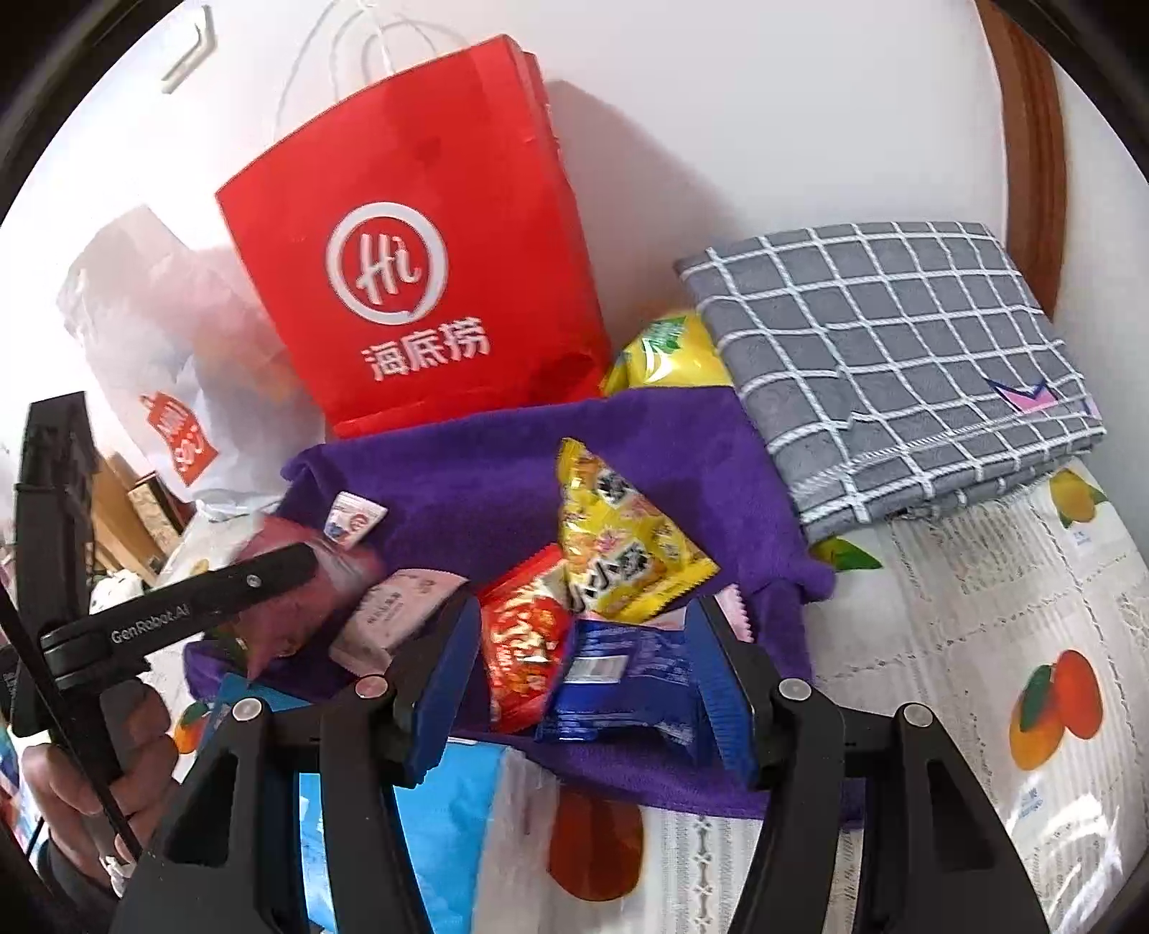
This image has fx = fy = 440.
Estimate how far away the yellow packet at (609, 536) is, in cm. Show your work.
True span ~ 5.1 cm
Edges: (568, 580), (646, 499)
Apparent span = sqrt((646 - 568)**2 + (580 - 499)**2) = 112 px
Distance = focal length * true span / apparent span = 440 * 5.1 / 112 = 20.0 cm
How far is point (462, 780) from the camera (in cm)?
10.6
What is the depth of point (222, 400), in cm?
26.7
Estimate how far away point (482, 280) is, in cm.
23.9
